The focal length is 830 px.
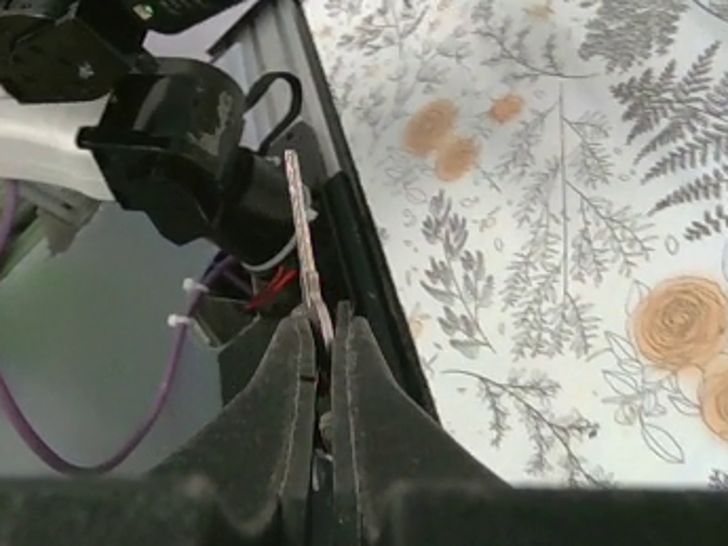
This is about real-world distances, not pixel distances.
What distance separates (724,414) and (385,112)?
0.304 meters

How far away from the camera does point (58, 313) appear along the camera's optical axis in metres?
0.750

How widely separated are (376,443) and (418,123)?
431mm

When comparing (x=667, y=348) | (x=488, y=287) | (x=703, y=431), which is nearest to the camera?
(x=703, y=431)

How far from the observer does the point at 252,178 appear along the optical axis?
48.2 centimetres

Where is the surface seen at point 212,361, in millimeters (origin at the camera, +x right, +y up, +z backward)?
(-99, -57, -539)

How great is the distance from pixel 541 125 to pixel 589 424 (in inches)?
6.62

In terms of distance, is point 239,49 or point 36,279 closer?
point 239,49

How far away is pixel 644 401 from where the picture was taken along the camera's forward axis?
323 mm

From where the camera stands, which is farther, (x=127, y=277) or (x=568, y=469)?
(x=127, y=277)

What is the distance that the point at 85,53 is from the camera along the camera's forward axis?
353 millimetres

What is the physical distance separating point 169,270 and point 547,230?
1.118 feet

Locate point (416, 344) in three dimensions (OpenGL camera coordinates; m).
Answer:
(0.026, -0.036, -0.420)

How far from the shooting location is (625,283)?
1.159 feet

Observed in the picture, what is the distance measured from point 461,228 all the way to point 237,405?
343 millimetres

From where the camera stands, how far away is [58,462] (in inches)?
17.29

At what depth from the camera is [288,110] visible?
1.984ft

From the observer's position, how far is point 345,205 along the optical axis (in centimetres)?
51.1

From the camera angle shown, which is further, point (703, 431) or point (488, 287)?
point (488, 287)

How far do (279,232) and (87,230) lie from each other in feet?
1.196

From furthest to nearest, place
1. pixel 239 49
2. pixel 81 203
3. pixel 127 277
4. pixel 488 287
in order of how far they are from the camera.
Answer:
pixel 81 203, pixel 239 49, pixel 127 277, pixel 488 287

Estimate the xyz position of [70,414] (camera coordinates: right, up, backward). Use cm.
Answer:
(-22.8, -10.9, -64.1)

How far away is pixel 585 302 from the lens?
36.2 cm
